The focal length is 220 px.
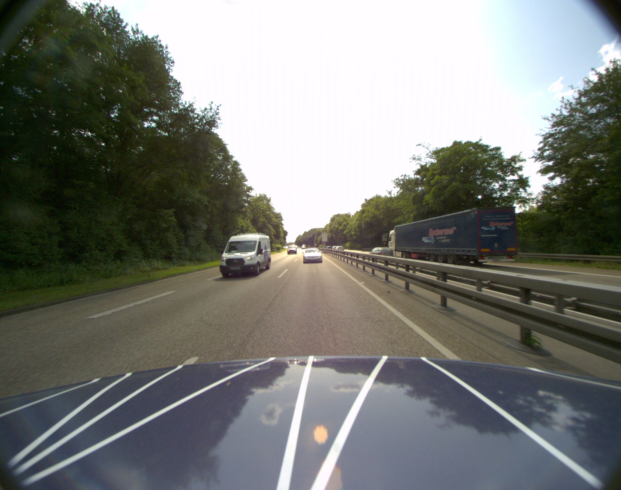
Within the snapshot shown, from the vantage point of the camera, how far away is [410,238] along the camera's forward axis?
23.6 m

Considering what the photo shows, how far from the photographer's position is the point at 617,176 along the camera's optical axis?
1251 centimetres

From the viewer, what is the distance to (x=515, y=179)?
80.8 feet

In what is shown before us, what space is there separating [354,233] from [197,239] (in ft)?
179

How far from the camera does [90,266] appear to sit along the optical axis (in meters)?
11.9

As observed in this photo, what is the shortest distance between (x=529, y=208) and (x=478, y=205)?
20773mm

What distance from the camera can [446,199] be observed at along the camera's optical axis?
2884cm

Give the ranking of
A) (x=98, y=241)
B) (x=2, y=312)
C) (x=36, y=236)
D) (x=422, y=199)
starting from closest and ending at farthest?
1. (x=2, y=312)
2. (x=36, y=236)
3. (x=98, y=241)
4. (x=422, y=199)

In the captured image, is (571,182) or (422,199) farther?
(422,199)

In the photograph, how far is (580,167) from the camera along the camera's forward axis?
13.9 m

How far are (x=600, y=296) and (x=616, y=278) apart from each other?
17.6 ft

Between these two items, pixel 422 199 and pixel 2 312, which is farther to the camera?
pixel 422 199

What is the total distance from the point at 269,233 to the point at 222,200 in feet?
82.1

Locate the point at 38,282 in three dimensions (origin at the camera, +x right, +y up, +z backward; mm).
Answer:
(-11143, -1444, -8888)

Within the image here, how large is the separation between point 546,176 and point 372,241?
142 feet

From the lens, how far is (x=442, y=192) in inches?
1029

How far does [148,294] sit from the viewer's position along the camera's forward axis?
8640mm

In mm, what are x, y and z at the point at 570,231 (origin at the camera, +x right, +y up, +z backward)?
(20304, 1256, -17122)

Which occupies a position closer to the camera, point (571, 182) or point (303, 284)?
point (303, 284)

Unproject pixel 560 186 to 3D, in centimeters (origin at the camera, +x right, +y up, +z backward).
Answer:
(1886, 461, -1656)

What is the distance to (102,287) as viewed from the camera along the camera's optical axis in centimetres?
989

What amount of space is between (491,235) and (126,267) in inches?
876

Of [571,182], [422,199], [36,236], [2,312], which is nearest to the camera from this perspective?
[2,312]
